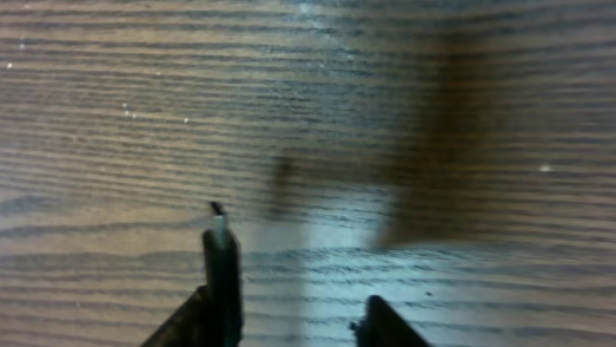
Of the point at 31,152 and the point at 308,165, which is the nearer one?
the point at 308,165

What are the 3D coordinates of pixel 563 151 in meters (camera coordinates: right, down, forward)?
(0.060, -0.005, 0.092)

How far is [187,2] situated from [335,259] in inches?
3.26

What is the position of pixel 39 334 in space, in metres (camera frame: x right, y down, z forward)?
(-0.120, 0.072, 0.166)

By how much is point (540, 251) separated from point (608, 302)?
23 mm

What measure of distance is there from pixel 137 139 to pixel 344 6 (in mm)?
73

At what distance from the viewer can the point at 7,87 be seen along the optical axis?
12.1 centimetres

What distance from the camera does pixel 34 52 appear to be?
0.374 ft

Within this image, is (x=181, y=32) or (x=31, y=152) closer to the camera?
(x=181, y=32)

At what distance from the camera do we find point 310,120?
0.10 metres

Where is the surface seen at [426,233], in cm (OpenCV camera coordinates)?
(3.3, 1.6, 10.7)

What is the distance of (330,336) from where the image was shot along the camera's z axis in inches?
5.04

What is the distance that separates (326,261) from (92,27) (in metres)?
0.10

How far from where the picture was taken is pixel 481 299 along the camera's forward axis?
11.0 centimetres

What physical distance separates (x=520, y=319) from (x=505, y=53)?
74 mm

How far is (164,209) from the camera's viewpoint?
0.408ft

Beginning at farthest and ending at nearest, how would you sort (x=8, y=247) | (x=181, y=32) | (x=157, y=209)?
(x=8, y=247) → (x=157, y=209) → (x=181, y=32)

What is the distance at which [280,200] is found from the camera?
0.11 metres

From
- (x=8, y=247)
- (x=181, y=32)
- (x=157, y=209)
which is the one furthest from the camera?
(x=8, y=247)

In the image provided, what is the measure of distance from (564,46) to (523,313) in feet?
0.23

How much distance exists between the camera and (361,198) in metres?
0.11

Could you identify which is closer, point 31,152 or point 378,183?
point 378,183

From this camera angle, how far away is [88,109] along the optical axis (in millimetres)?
117
